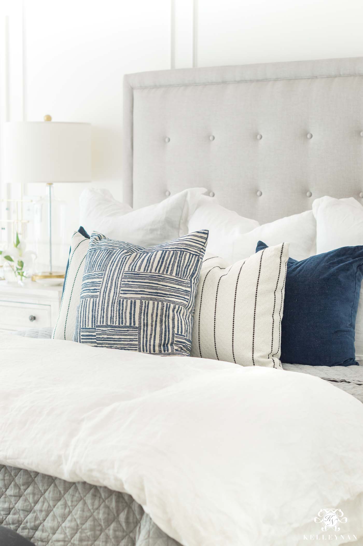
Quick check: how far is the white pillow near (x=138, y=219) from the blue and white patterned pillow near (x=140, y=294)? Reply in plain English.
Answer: It's about 2.3 feet.
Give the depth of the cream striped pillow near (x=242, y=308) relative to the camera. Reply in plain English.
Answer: 9.8 feet, roughly.
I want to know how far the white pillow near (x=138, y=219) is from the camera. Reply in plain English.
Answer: I'd estimate 11.8 feet.
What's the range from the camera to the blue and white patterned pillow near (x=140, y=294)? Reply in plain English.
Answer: About 9.8 feet.
